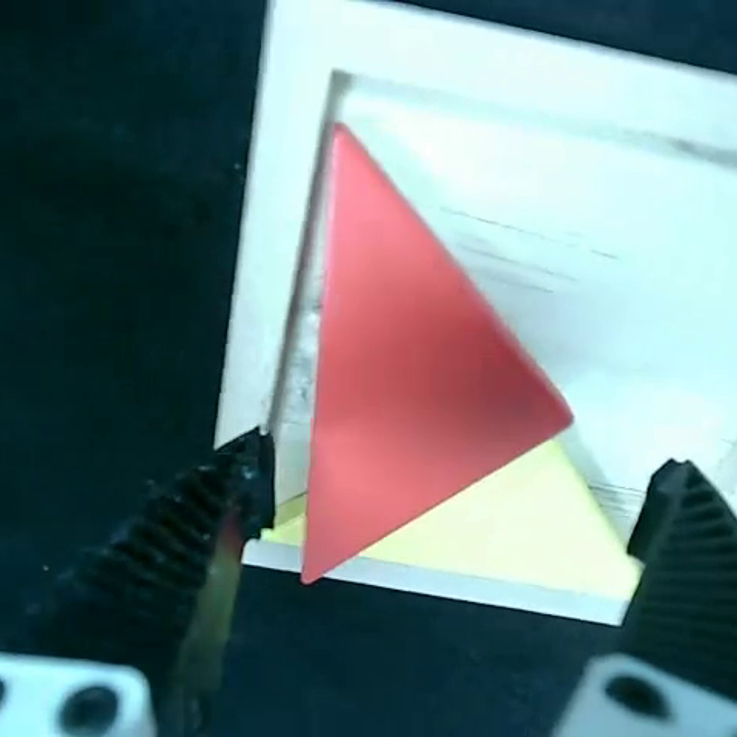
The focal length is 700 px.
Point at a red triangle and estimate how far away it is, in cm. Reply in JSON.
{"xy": [412, 386], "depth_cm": 14.6}
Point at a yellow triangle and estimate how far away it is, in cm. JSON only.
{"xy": [504, 530], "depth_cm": 17.7}
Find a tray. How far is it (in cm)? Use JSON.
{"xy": [290, 185], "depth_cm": 13.2}
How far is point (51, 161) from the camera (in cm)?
13.2
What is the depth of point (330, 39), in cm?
11.6
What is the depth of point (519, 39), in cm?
11.6
